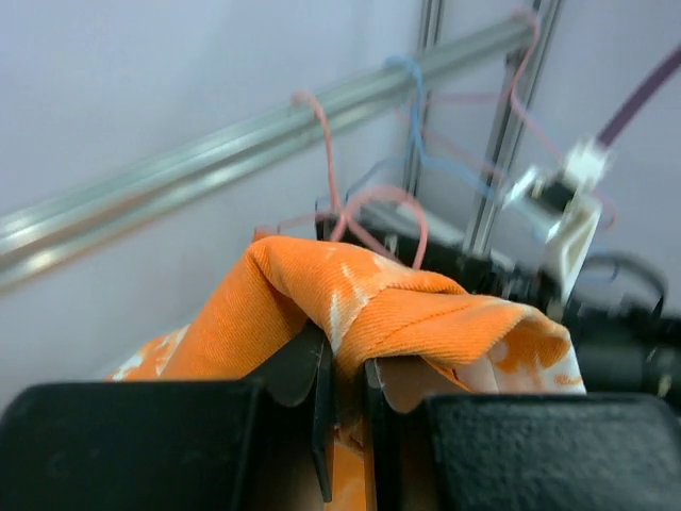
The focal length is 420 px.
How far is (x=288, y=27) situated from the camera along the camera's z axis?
0.637 meters

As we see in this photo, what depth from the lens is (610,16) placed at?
545 mm

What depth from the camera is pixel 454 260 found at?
49.2 cm

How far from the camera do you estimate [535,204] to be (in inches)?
8.70

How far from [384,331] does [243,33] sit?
62.3 centimetres

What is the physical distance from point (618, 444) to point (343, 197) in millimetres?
919

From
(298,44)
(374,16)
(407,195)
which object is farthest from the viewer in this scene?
(407,195)

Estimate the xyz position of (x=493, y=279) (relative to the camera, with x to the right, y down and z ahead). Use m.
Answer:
(0.167, 0.026, 0.470)

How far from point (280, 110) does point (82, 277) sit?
1.523 feet

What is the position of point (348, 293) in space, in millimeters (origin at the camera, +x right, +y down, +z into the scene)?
(1, 9, 101)

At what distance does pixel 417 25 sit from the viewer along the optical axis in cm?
82.5

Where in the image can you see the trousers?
[415, 313]

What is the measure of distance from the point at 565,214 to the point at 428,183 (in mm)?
847

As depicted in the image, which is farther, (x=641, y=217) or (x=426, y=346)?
(x=641, y=217)

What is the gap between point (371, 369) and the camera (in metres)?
0.085

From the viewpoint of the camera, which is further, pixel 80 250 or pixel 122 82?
pixel 122 82

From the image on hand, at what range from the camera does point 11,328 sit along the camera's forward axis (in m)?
0.575

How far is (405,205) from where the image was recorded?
1.083 m
